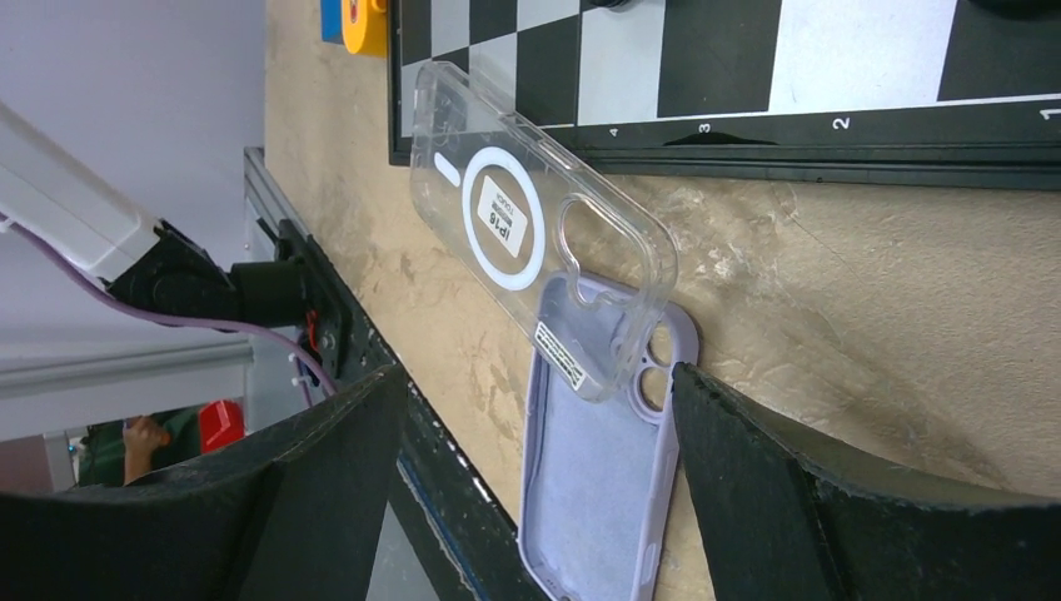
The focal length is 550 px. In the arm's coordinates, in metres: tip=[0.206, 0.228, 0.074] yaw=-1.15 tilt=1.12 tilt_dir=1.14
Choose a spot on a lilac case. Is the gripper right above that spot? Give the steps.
Lilac case: pixel (594, 501)
Where the gripper would land: (685, 376)
Gap right in the image ≈ -0.046 m
Gap up in the image ≈ -0.061 m
Image right, in the arm's axes = (cos(yaw), sin(yaw)) = (cos(-1.15), sin(-1.15)) = (0.408, -0.913)
Image up, in the arm's axes = (-sin(yaw), cos(yaw)) = (0.913, 0.408)
Move = gap right × image right + gap up × image up = -0.046 × (0.408, -0.913) + (-0.061) × (0.913, 0.408) = (-0.074, 0.017) m
New position = tip + move = (0.206, 0.228) + (-0.074, 0.017) = (0.132, 0.245) m
Distance to move = √((-0.074)² + 0.017²) = 0.076 m
Lined up (within 0.02 m)? 0.076 ≥ 0.02, so no
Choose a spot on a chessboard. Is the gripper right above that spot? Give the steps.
Chessboard: pixel (751, 64)
Where the gripper would land: (685, 376)
Gap right in the image ≈ 0.039 m
Gap up in the image ≈ 0.088 m
Image right, in the arm's axes = (cos(yaw), sin(yaw)) = (cos(-1.15), sin(-1.15)) = (0.408, -0.913)
Image up, in the arm's axes = (-sin(yaw), cos(yaw)) = (0.913, 0.408)
Move = gap right × image right + gap up × image up = 0.039 × (0.408, -0.913) + 0.088 × (0.913, 0.408) = (0.096, 0.000) m
New position = tip + move = (0.206, 0.228) + (0.096, 0.000) = (0.302, 0.228) m
Distance to move = √(0.096² + 0.000²) = 0.096 m
Lined up (within 0.02 m)? 0.096 ≥ 0.02, so no
